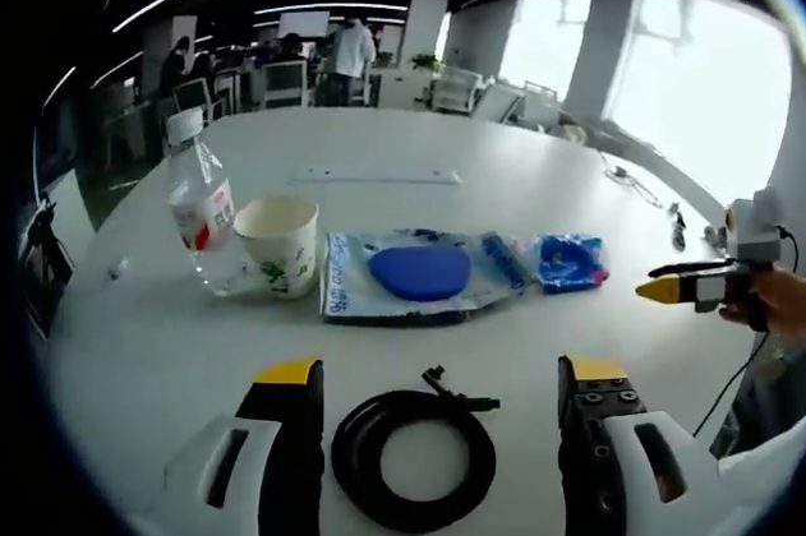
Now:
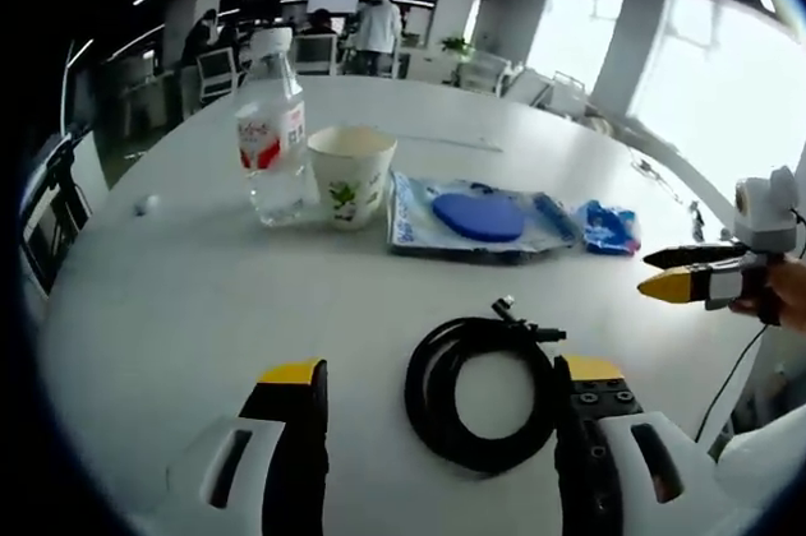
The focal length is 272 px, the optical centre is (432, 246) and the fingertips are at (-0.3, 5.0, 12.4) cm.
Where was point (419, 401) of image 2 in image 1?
[348, 470]
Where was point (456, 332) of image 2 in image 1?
[382, 406]
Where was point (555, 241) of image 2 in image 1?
[502, 291]
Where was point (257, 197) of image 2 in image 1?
[203, 272]
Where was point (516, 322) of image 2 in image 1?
[445, 392]
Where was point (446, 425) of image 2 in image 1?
[374, 493]
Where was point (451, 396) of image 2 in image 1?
[377, 465]
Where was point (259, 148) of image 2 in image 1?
[193, 232]
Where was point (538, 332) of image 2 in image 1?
[467, 402]
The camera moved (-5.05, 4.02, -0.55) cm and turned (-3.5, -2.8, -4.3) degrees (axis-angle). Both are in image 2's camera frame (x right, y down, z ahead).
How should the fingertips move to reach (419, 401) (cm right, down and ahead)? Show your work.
Match in image 1: (348, 470)
Lens distortion: too large to triangulate
Depth: about 14.1 cm
Right of the camera: about -0.8 cm
Down from the camera: about 9.1 cm
From the fingertips = (right, down, depth) - fingertips = (-0.8, 9.1, 14.1) - (-0.3, 5.0, 12.4) = (-0.5, 4.1, 1.7) cm
Between the fingers? no
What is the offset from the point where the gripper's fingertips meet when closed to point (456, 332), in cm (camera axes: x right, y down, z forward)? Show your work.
Match in image 1: (382, 406)
Lens distortion: too large to triangulate
Depth: about 17.7 cm
Right of the camera: about 1.7 cm
Down from the camera: about 5.8 cm
From the fingertips = (right, down, depth) - fingertips = (1.7, 5.8, 17.7) - (-0.3, 5.0, 12.4) = (2.0, 0.8, 5.3) cm
Between the fingers? no
